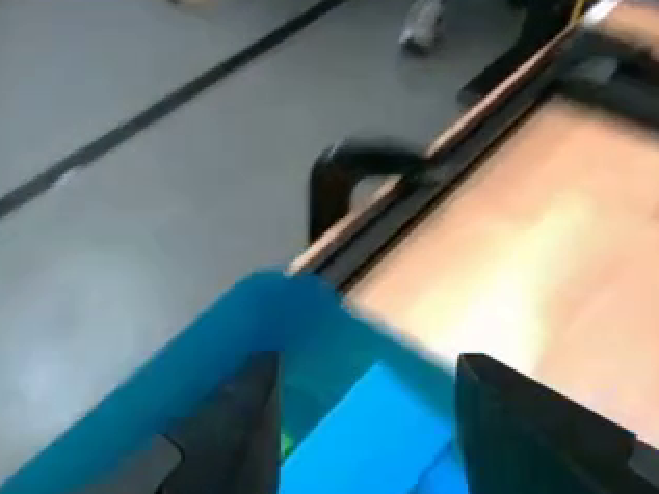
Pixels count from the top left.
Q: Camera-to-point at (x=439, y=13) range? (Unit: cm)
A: around 219.8 cm
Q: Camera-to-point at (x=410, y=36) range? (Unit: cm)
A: around 217.2 cm
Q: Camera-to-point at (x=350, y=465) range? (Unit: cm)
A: around 22.6 cm
